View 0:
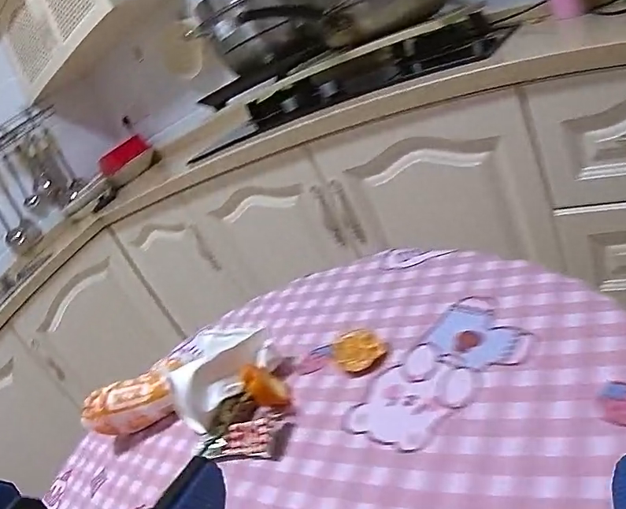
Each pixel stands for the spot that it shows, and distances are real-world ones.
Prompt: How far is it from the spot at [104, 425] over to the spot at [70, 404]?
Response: 100.5 cm

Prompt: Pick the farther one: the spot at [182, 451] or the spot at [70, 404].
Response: The spot at [70, 404]

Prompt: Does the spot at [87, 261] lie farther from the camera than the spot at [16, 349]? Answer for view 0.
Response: Yes

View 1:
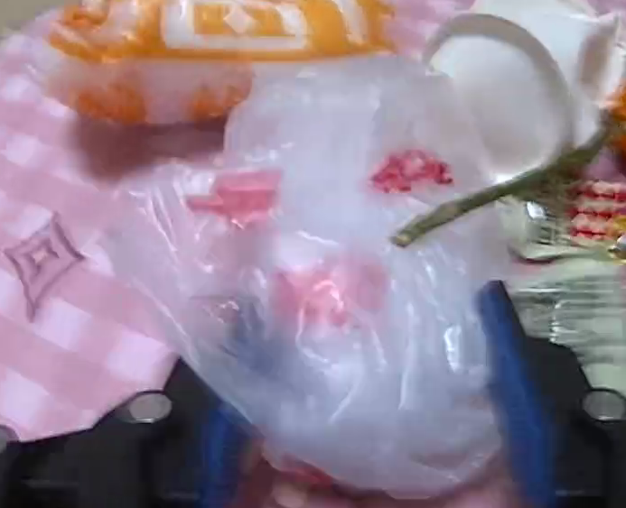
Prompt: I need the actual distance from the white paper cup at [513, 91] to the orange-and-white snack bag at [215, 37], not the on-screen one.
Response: 8.7 cm

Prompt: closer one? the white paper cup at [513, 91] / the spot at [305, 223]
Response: The spot at [305, 223]

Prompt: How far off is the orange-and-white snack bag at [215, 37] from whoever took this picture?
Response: 14.7 cm

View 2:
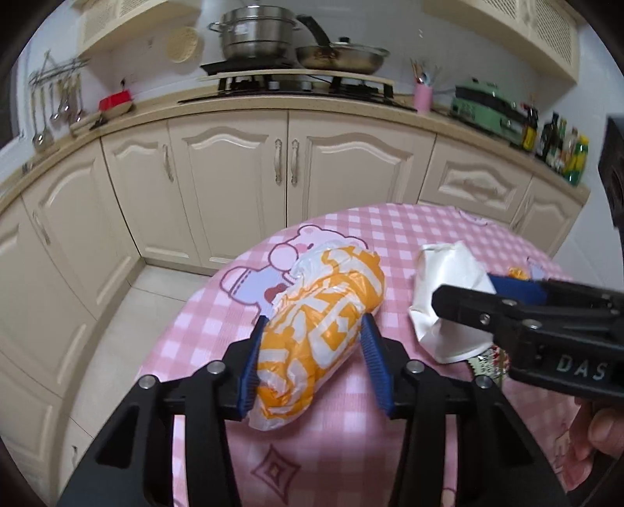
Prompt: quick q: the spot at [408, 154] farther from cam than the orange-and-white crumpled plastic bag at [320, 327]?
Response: Yes

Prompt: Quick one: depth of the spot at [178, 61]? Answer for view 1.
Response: 14.5 cm

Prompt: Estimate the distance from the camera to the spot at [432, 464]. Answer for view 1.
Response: 10.2 cm

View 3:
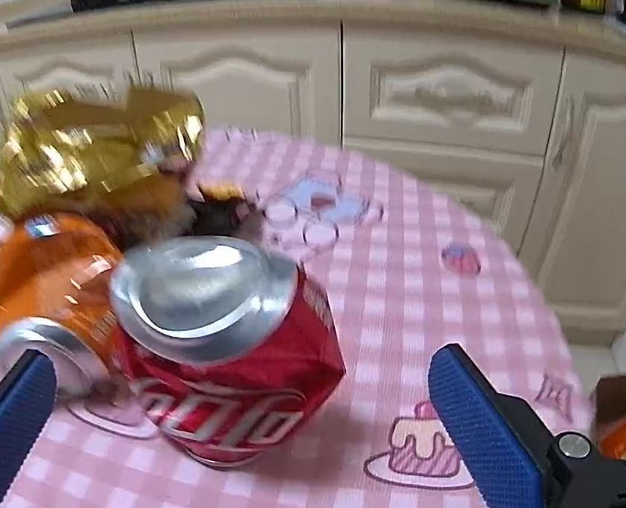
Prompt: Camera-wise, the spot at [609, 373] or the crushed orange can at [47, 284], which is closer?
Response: The crushed orange can at [47, 284]

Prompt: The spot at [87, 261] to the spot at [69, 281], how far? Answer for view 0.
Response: 8.7 cm

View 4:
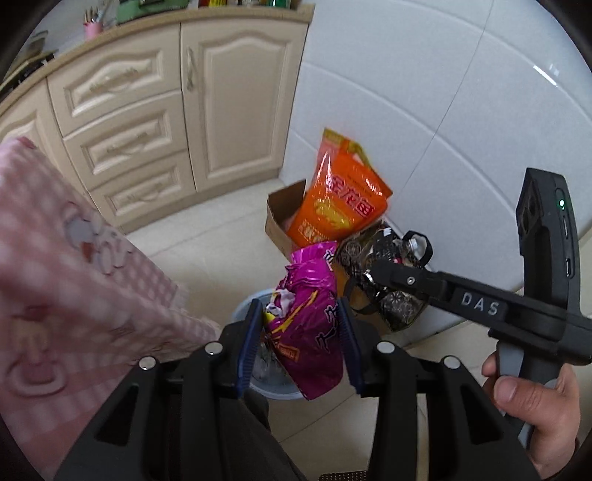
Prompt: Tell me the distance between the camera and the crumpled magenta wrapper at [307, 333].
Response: 10.6 cm

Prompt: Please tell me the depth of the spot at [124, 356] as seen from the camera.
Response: 13.7 cm

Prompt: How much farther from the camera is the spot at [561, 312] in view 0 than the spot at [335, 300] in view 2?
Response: 16.8 cm

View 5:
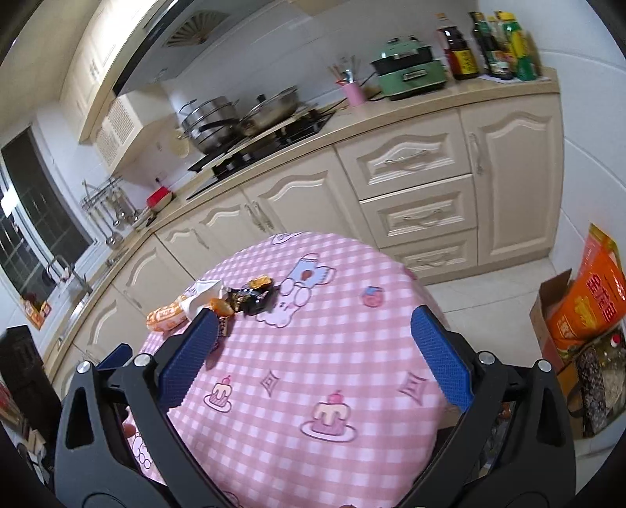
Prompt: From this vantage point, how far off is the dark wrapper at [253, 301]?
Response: 34.8 cm

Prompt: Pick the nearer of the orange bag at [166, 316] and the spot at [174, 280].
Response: The orange bag at [166, 316]

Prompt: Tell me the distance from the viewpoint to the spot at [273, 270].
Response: 40.4 cm

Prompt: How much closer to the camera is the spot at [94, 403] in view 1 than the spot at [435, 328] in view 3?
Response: 13.3 cm

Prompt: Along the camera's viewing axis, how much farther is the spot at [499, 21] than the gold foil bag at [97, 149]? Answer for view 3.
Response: 43.7 cm

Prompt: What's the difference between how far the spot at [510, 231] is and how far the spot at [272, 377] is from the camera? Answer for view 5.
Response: 47.4 cm

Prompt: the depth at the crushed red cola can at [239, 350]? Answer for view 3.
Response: 14.3 cm

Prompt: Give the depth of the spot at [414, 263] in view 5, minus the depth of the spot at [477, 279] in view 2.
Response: 81.1 cm

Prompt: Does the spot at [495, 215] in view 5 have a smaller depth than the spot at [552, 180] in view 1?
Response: No

